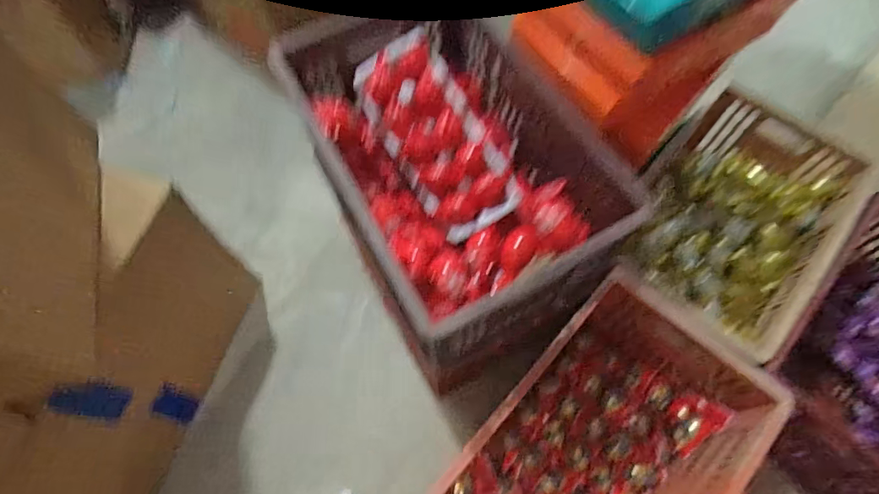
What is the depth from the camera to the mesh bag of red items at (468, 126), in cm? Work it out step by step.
Edge pixels: (386, 44), (499, 220)
True size across the view ≈ 30.7 cm
Size in the image = √((499 − 386)² + (220 − 44)²) = 209 px
Focal length ≈ 480 px
Depth = focal length × true size ÷ size in the image = 480 × 30.7 ÷ 209 = 70.5 cm
